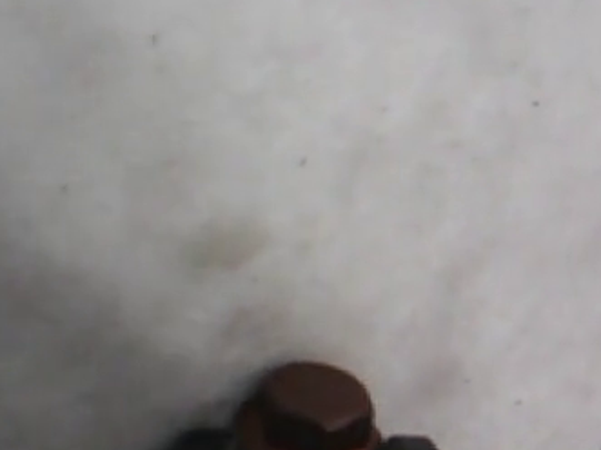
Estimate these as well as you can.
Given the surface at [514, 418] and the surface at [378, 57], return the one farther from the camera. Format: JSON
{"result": "surface at [514, 418]"}
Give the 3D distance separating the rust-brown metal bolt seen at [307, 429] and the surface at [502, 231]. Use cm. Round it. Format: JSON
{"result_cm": 5}
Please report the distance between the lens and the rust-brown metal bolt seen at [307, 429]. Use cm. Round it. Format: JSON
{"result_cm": 10}
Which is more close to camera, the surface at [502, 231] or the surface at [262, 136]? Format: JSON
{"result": "surface at [262, 136]"}
